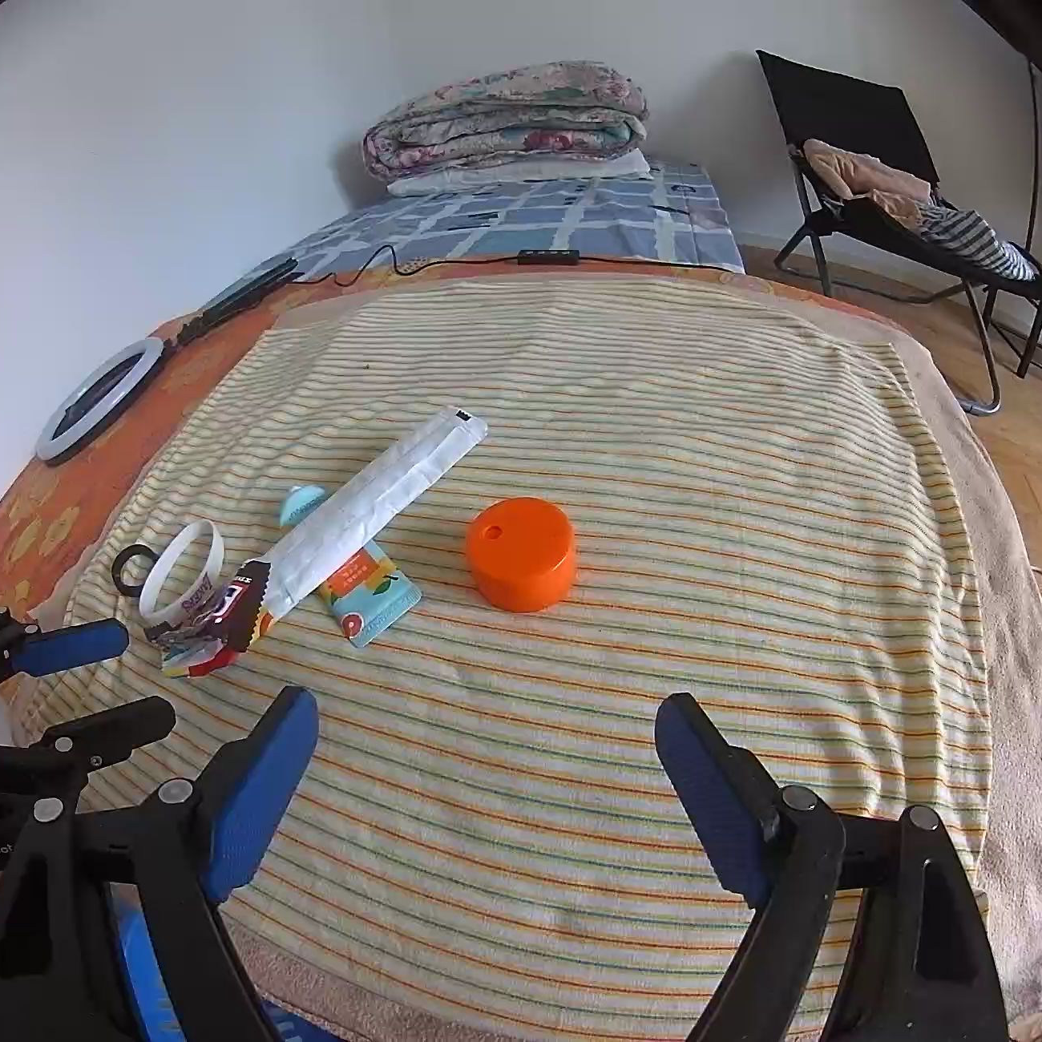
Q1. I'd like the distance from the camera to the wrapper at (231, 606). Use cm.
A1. The range from the camera to the wrapper at (231, 606) is 18.6 centimetres.

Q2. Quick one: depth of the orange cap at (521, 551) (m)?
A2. The camera is separated from the orange cap at (521, 551) by 0.195 metres.

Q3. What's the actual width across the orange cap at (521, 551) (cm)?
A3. Width-wise, the orange cap at (521, 551) comes in at 4.4 centimetres.

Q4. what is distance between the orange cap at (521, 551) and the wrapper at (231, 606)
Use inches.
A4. The Euclidean distance from the orange cap at (521, 551) to the wrapper at (231, 606) measures 4.8 inches.

